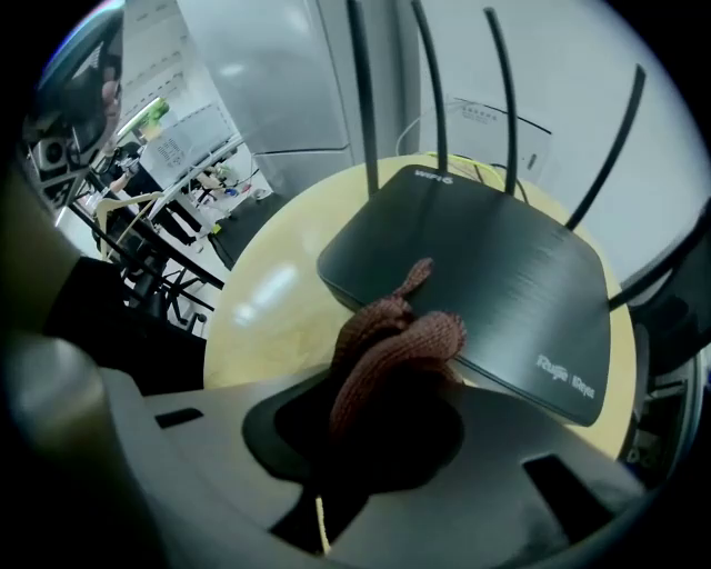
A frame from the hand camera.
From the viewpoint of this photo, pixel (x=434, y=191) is 133 millimeters away.
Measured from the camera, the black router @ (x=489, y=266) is 94 millimeters away.
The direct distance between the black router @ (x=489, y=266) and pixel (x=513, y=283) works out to 20 millimeters.
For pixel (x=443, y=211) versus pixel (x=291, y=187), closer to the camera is pixel (x=443, y=211).
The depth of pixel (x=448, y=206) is 123 millimeters.
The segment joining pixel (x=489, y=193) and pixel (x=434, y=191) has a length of 56 millimeters.
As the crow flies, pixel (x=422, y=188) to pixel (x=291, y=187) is 642 millimeters.
